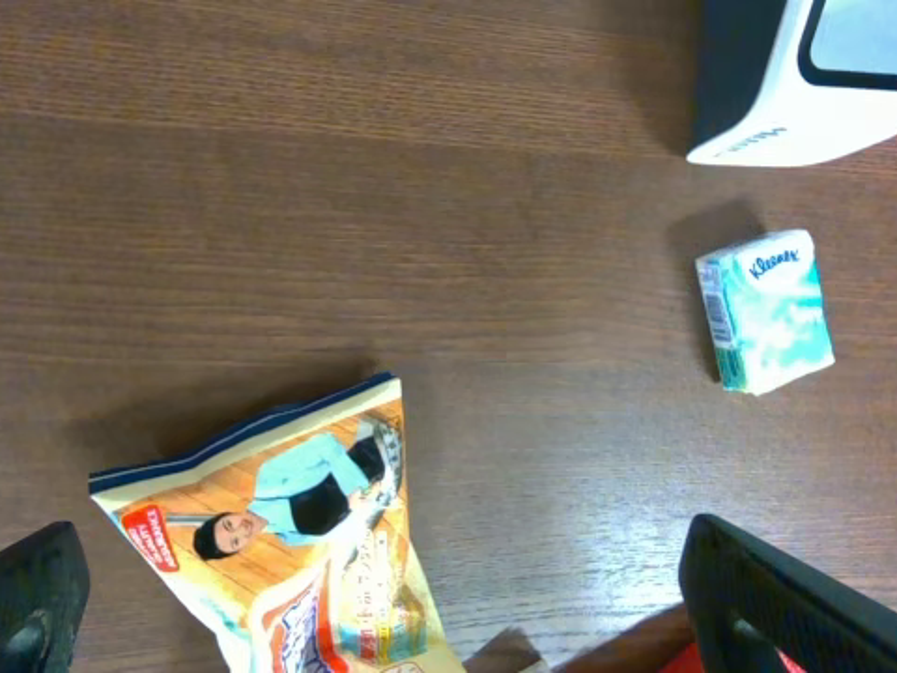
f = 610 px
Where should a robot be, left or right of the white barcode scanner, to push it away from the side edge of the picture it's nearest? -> right
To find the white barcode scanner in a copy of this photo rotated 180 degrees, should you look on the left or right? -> left
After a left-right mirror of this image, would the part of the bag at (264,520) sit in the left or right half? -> right
